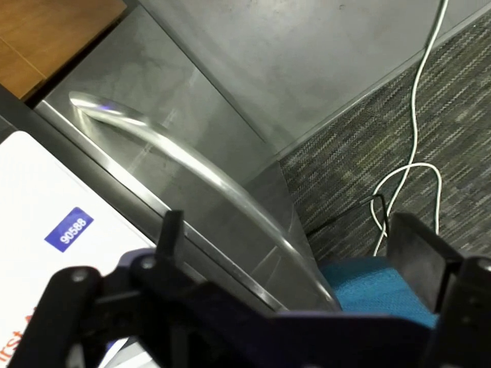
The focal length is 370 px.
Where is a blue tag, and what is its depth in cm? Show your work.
Position in the image: (69, 229)
Endpoints: (53, 246), (85, 212)
Apparent span = √((85 - 53)² + (246 - 212)²) = 47 px
Actual span ≈ 3.7 cm
Distance from the camera = focal length · actual span / apparent span = 370 · 3.7 / 47 = 29.1 cm
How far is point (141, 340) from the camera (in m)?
0.113
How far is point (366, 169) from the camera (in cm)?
139.5
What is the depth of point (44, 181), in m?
0.298
